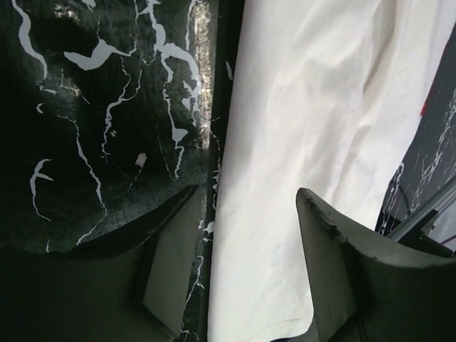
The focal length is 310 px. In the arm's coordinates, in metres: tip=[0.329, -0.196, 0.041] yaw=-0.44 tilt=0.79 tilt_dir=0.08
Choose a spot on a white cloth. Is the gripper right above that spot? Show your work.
White cloth: pixel (343, 41)
Spot straight below the gripper: (212, 170)
Gap right in the picture ~ 0.088 m
Gap up in the picture ~ 0.061 m
Picture right, in the arm's axes = (cos(yaw), sin(yaw)) = (cos(-0.44), sin(-0.44)) = (0.905, -0.426)
Picture up, in the arm's axes = (-sin(yaw), cos(yaw)) = (0.426, 0.905)
Move = gap right * picture right + gap up * picture up = 0.088 * (0.905, -0.426) + 0.061 * (0.426, 0.905) = (0.106, 0.018) m
Target = tip + move = (0.329, -0.196) + (0.106, 0.018) = (0.435, -0.178) m
Distance to move = sqrt(0.106**2 + 0.018**2) = 0.108 m
Lined up (within 0.02 m)? 0.108 >= 0.02, so no
